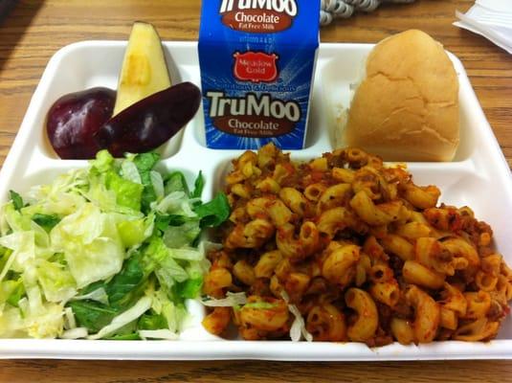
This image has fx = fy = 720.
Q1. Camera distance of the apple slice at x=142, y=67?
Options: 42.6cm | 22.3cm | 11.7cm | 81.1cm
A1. 42.6cm

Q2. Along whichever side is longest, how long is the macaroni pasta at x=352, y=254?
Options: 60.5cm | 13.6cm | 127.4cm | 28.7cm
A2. 13.6cm

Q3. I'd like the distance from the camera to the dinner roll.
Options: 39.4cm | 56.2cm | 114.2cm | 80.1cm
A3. 39.4cm

